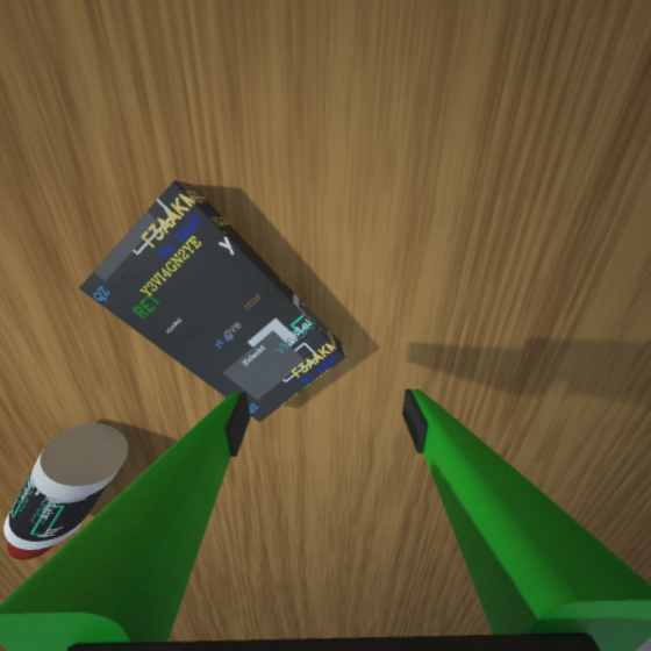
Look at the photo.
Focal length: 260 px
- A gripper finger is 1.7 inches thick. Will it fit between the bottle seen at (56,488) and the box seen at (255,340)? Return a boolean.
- True
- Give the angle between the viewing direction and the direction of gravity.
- Around 25°
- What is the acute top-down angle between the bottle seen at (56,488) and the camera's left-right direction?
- Around 51°
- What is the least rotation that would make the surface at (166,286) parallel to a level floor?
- Around 0°
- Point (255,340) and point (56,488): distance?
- Around 6.0 inches
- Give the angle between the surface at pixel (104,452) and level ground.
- Around 90°
